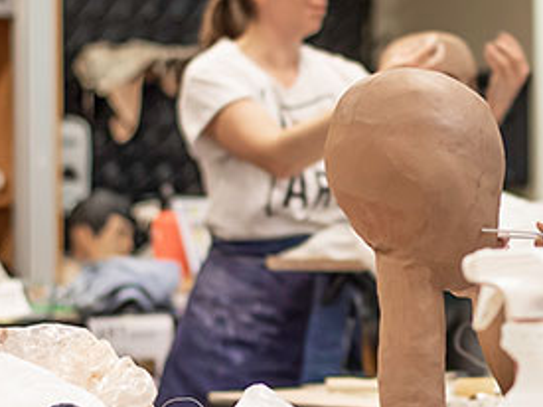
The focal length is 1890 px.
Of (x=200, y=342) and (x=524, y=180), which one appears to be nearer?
(x=200, y=342)

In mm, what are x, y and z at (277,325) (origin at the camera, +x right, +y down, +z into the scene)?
(13, 250, 3906)

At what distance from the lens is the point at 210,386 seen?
3.87 m

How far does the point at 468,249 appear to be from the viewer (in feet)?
5.82

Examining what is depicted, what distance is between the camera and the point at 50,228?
19.4ft

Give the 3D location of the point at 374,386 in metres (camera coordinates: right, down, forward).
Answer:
(0.18, 0.31, 3.24)

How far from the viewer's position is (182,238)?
19.1 feet

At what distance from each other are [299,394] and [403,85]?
1507 mm

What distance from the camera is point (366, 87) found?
1765mm

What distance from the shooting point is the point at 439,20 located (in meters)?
7.11

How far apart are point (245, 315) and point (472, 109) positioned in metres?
2.15

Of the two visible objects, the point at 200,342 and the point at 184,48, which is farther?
the point at 184,48

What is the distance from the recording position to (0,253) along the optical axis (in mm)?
5999

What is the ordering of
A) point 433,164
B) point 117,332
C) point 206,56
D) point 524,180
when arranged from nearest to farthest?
point 433,164, point 206,56, point 117,332, point 524,180

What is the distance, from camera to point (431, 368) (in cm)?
182

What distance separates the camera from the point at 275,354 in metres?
3.93

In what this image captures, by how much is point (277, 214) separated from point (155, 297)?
1.48m

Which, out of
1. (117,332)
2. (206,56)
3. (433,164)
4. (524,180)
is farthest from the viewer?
(524,180)

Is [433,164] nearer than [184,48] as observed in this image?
Yes

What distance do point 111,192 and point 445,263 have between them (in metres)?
4.88

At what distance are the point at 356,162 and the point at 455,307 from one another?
92.5 inches

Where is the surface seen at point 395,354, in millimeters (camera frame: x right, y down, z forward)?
(120, 146, 1823)

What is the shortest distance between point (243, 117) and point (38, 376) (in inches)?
80.1
